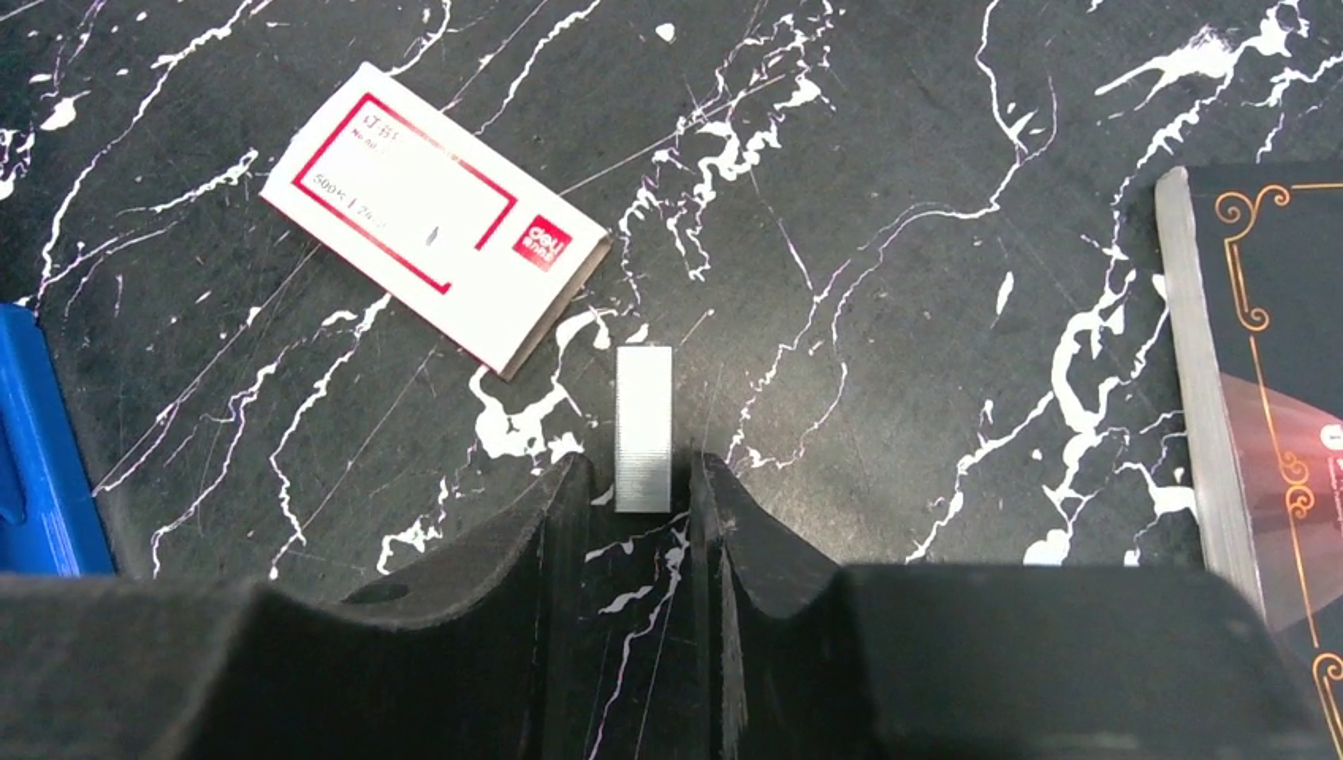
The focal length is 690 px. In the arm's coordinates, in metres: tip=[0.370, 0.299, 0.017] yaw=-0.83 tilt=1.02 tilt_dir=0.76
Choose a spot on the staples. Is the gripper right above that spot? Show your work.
Staples: at (643, 428)
Where the gripper would land: (636, 468)
Gap right in the image ~ 0.002 m
Gap up in the image ~ 0.009 m
Image right, in the arm's axes = (cos(yaw), sin(yaw)) = (cos(-0.83), sin(-0.83)) = (0.675, -0.738)
Image up, in the arm's axes = (-sin(yaw), cos(yaw)) = (0.738, 0.675)
Move = gap right * image right + gap up * image up = 0.002 * (0.675, -0.738) + 0.009 * (0.738, 0.675) = (0.008, 0.005) m
Target = tip + move = (0.370, 0.299) + (0.008, 0.005) = (0.378, 0.304) m
Length of the move = sqrt(0.008**2 + 0.005**2) = 0.009 m
Lined up (within 0.02 m)? 0.009 < 0.02, so yes
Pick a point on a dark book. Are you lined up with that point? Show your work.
Dark book: at (1269, 398)
Where the gripper would land: (636, 468)
Gap right in the image ~ 0.136 m
Gap up in the image ~ 0.014 m
Image right, in the arm's axes = (cos(yaw), sin(yaw)) = (cos(-0.83), sin(-0.83)) = (0.675, -0.738)
Image up, in the arm's axes = (-sin(yaw), cos(yaw)) = (0.738, 0.675)
Move = gap right * image right + gap up * image up = 0.136 * (0.675, -0.738) + 0.014 * (0.738, 0.675) = (0.102, -0.091) m
Target = tip + move = (0.370, 0.299) + (0.102, -0.091) = (0.472, 0.208) m
Length of the move = sqrt(0.102**2 + (-0.091)**2) = 0.137 m
Lined up (within 0.02 m)? 0.137 >= 0.02, so no
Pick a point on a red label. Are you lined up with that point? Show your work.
Red label: at (436, 214)
Where the gripper would land: (636, 468)
Gap right in the image ~ -0.043 m
Gap up in the image ~ 0.055 m
Image right, in the arm's axes = (cos(yaw), sin(yaw)) = (cos(-0.83), sin(-0.83)) = (0.675, -0.738)
Image up, in the arm's axes = (-sin(yaw), cos(yaw)) = (0.738, 0.675)
Move = gap right * image right + gap up * image up = -0.043 * (0.675, -0.738) + 0.055 * (0.738, 0.675) = (0.012, 0.069) m
Target = tip + move = (0.370, 0.299) + (0.012, 0.069) = (0.382, 0.368) m
Length of the move = sqrt(0.012**2 + 0.069**2) = 0.070 m
Lined up (within 0.02 m)? 0.070 >= 0.02, so no
